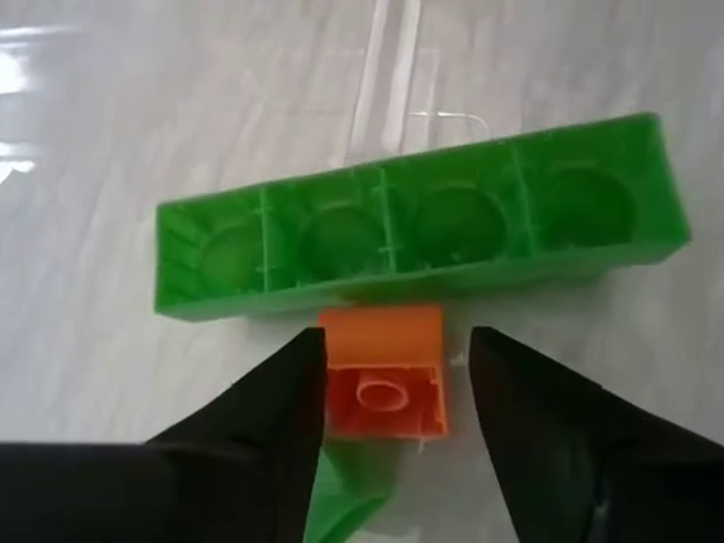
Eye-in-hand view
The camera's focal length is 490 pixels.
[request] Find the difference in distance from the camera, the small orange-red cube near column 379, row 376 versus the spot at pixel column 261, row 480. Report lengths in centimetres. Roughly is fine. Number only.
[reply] 5
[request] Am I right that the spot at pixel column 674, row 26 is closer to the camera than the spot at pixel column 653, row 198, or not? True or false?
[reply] false
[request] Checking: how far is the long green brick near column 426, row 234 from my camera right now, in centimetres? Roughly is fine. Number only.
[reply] 12
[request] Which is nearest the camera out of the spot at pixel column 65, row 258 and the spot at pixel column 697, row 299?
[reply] spot at pixel column 697, row 299
